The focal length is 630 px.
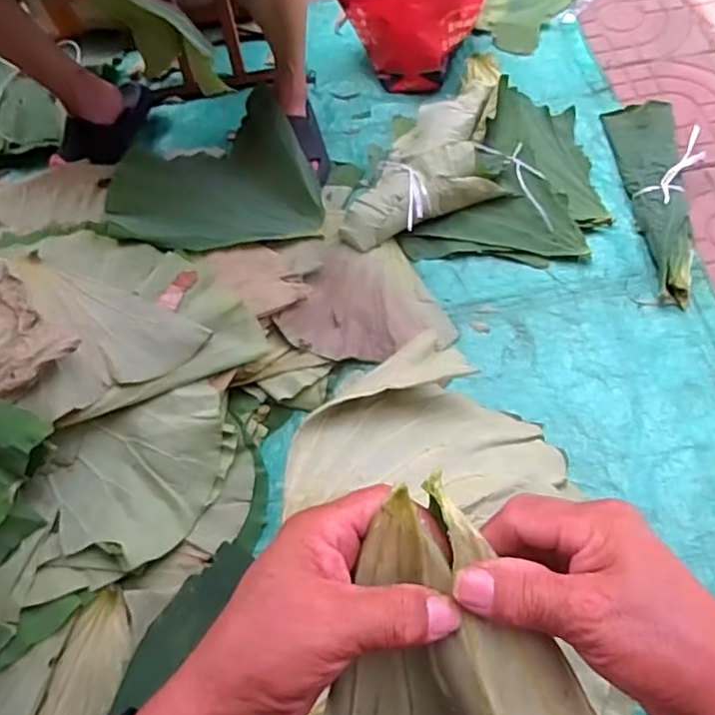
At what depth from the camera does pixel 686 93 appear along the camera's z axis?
116.5 centimetres

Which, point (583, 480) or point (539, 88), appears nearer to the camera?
point (583, 480)

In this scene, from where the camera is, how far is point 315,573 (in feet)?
0.952

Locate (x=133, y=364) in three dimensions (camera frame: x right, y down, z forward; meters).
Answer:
(-0.301, 0.010, 0.871)

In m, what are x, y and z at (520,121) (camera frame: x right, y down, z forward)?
(0.294, -0.423, 1.113)

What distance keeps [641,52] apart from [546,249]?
1.779 feet

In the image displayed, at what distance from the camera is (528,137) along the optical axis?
110.4cm

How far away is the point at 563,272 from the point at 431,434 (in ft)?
1.561

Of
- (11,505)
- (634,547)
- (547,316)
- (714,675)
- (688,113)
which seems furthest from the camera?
(688,113)

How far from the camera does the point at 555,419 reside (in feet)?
2.974

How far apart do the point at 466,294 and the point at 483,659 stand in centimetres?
77.5

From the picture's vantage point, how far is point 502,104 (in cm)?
111.2

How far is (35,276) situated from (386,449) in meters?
0.545

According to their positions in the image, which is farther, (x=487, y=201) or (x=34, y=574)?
(x=487, y=201)

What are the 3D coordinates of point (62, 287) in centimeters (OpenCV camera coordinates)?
(-39.8, -9.5, 88.2)

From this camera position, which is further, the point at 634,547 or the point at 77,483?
the point at 77,483

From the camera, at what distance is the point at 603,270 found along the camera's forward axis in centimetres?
101.3

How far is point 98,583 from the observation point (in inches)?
31.57

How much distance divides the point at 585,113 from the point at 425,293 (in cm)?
50.1

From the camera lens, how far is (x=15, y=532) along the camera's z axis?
81.0 cm

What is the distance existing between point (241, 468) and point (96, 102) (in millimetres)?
754

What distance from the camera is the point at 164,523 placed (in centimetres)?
83.6

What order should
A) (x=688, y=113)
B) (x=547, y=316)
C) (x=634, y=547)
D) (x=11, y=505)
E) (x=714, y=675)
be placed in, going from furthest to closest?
1. (x=688, y=113)
2. (x=547, y=316)
3. (x=11, y=505)
4. (x=634, y=547)
5. (x=714, y=675)
